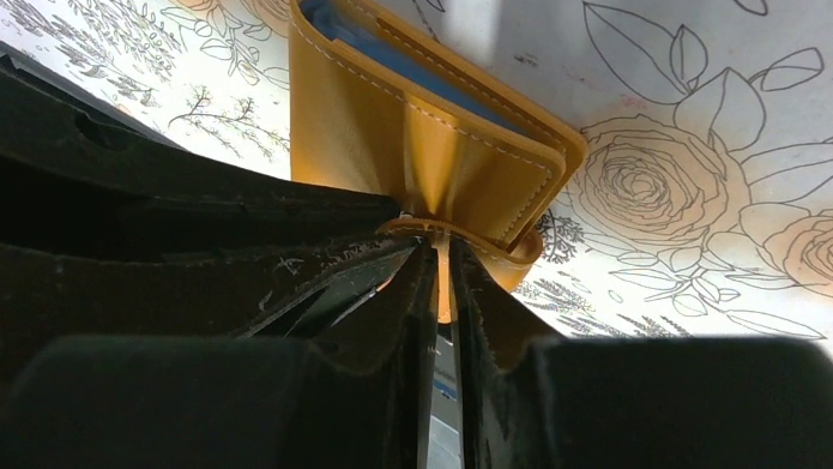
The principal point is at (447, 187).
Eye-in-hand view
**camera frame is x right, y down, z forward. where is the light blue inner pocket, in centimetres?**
(-2.6, -3.8, 12.1)

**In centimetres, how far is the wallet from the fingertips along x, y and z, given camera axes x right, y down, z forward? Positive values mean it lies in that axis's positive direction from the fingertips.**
(-0.7, -3.1, -3.0)

